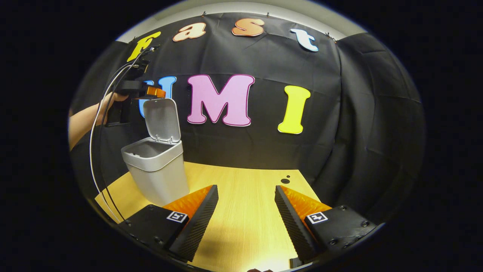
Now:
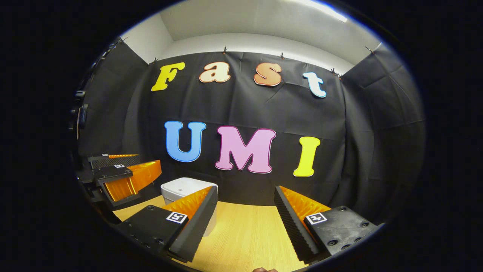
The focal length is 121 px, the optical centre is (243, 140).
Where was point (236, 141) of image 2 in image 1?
[208, 89]
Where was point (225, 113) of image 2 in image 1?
[196, 63]
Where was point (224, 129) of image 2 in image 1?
[195, 78]
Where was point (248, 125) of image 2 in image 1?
[222, 71]
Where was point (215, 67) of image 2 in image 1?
[190, 27]
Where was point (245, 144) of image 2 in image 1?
[218, 92]
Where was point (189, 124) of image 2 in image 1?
[160, 81]
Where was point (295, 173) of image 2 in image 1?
[279, 128]
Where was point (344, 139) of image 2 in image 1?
[339, 98]
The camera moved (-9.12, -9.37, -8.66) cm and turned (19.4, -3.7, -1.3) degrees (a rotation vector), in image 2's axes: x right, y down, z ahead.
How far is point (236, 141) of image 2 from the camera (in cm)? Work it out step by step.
In image 1: (208, 89)
Lens distortion: too large to triangulate
Depth by eye ≈ 68.0 cm
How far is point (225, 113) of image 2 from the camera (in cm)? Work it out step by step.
In image 1: (196, 63)
Lens distortion: too large to triangulate
Depth by eye ≈ 70.0 cm
